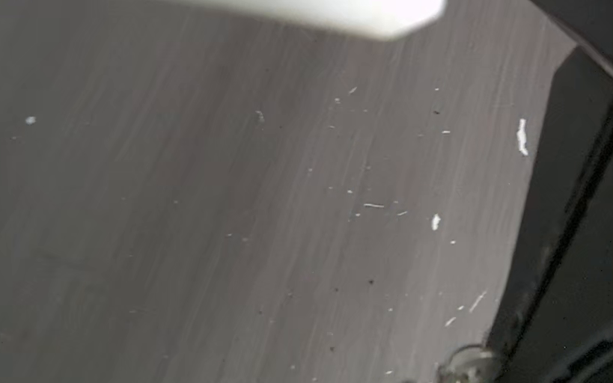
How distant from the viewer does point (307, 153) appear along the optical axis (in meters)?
0.48

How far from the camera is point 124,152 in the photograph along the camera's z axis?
0.52 metres

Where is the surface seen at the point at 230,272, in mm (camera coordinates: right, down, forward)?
(-56, 63, 462)

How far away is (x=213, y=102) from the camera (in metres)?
0.52

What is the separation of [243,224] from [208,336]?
0.293 feet

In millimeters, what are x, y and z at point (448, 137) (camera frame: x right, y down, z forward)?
(135, -48, 451)

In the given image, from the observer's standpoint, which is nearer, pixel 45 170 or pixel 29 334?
pixel 29 334

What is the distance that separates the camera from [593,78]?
7.6 cm

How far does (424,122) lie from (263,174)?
154 mm

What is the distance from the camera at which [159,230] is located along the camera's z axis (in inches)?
19.23

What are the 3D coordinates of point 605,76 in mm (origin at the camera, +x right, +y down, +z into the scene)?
(49, -18, 73)

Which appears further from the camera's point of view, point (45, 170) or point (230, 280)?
point (45, 170)

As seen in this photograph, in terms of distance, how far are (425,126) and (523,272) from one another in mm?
382

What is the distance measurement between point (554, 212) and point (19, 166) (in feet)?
1.77

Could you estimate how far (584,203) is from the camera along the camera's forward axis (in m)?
0.08

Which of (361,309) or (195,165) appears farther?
(195,165)

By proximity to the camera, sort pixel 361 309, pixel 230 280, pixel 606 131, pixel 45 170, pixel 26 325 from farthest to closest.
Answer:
pixel 45 170
pixel 26 325
pixel 230 280
pixel 361 309
pixel 606 131

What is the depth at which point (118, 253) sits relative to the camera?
49.0 centimetres

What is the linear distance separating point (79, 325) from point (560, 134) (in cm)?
46.6

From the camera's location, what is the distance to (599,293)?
71 millimetres

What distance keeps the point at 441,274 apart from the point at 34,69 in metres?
0.44

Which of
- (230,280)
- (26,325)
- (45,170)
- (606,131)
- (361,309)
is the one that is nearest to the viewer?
(606,131)

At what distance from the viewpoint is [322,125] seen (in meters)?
0.48
